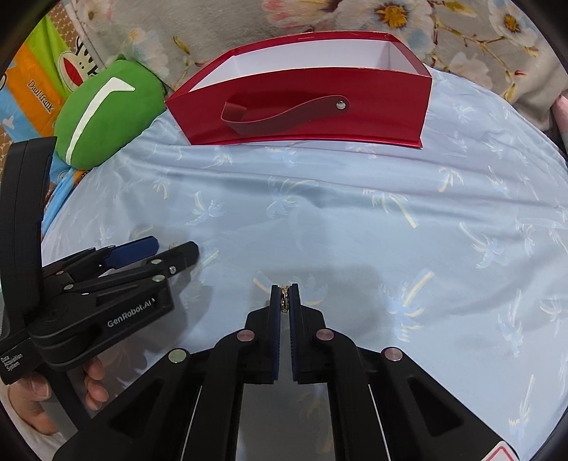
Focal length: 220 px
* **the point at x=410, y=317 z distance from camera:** 0.12 m
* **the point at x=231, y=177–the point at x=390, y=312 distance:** 0.19 m
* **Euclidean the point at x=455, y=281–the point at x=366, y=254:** 0.07 m
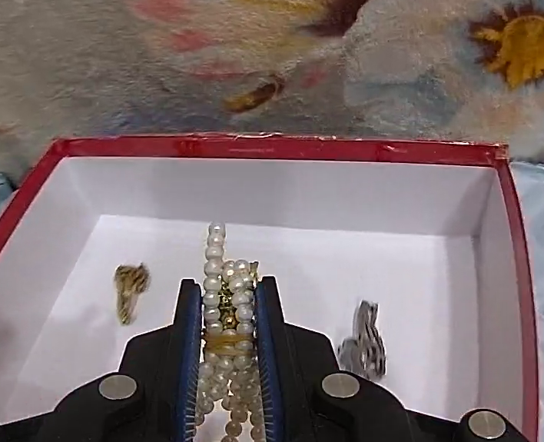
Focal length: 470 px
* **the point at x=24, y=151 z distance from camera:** 0.42 m
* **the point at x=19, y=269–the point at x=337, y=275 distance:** 0.23 m
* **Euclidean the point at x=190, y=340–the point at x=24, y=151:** 0.41 m
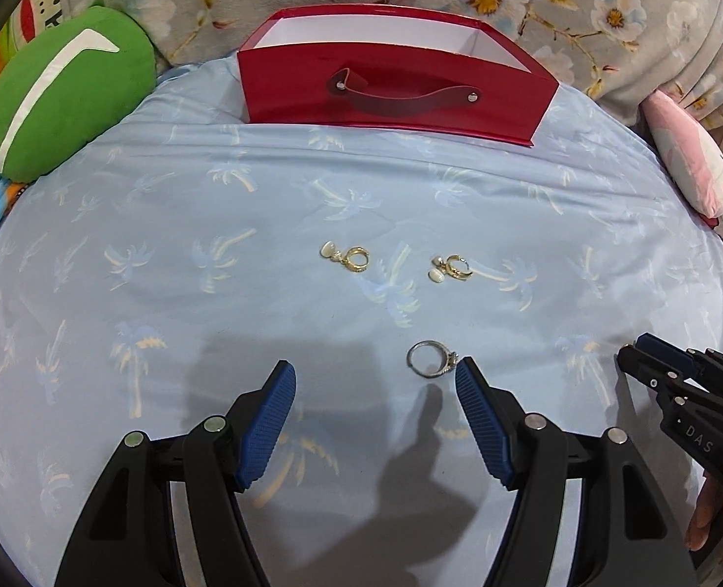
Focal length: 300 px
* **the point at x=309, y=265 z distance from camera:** 0.17 m
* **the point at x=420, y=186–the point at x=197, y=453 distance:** 0.22 m
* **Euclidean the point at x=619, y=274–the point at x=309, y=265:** 0.25 m
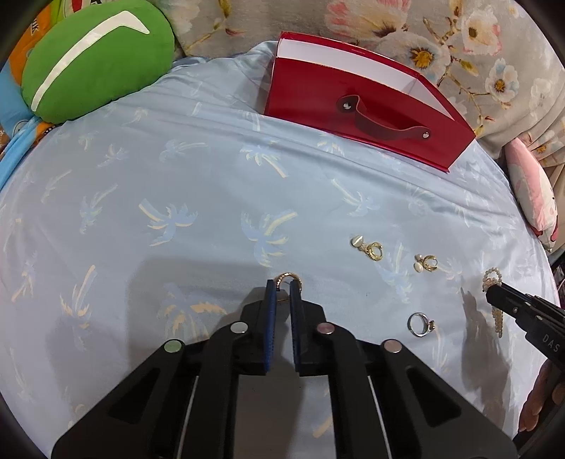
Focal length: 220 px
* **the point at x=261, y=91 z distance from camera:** 0.29 m
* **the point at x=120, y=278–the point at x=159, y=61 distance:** 0.43 m
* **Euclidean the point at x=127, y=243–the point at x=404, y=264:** 0.22 m
